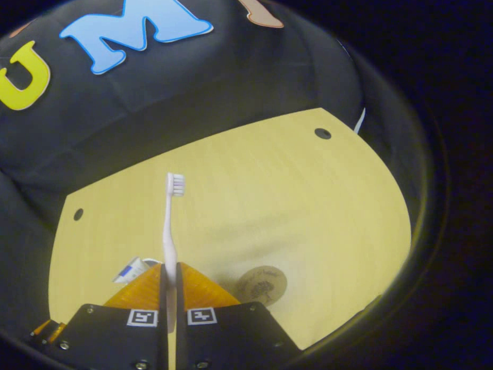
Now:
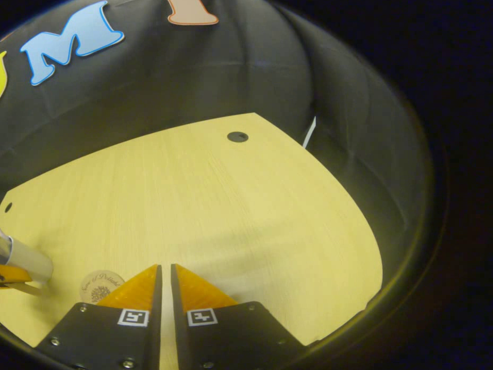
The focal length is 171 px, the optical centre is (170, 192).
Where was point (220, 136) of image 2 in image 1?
[309, 132]
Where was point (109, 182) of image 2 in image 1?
[228, 178]
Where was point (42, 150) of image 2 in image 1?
[116, 147]
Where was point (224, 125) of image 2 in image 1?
[303, 119]
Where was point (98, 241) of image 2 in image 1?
[246, 239]
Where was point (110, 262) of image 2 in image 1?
[267, 256]
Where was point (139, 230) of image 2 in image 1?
[285, 222]
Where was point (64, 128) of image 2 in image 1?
[146, 122]
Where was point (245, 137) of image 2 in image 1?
[328, 135]
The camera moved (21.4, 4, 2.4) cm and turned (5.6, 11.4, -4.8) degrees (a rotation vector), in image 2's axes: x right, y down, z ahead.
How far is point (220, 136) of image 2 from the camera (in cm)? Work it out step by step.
In image 1: (309, 132)
Lens distortion: too large to triangulate
Estimated depth ≈ 42.6 cm
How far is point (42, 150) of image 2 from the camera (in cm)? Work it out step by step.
In image 1: (116, 147)
Lens distortion: too large to triangulate
Estimated depth ≈ 51.8 cm
